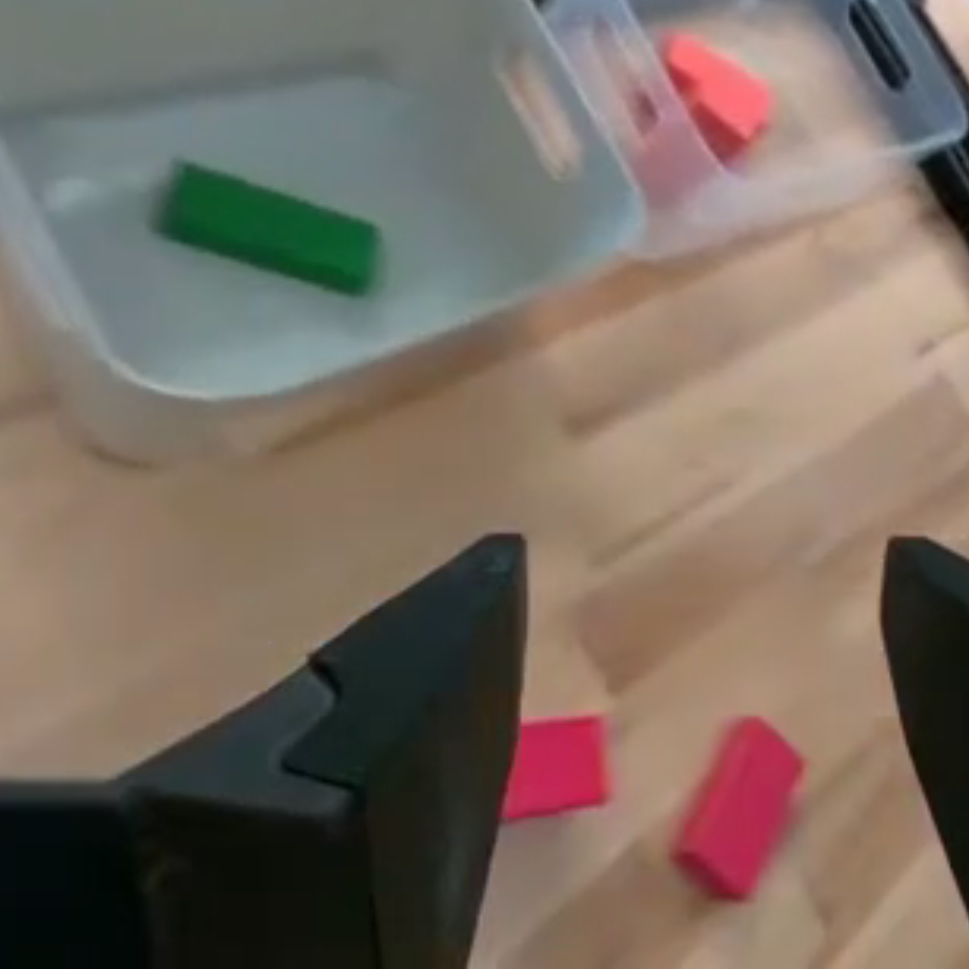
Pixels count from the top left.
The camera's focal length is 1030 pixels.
Prompt: I need the white bin located at (301,58) at the red block located at (737,822). Do I move it left or right in the picture?
(a) left
(b) right
Response: b

Prompt: To bring the red block located at (737,822) to the green block located at (254,225), should the robot move it toward the left or the right side of the image?
(a) right
(b) left
Response: b

Prompt: Quick check: is the green block located at (254,225) more than 2.4 inches wide?
(a) No
(b) Yes
Response: a

Prompt: In the image, to move the red block located at (737,822) to the green block located at (254,225), is the direction down or up?
(a) down
(b) up
Response: b

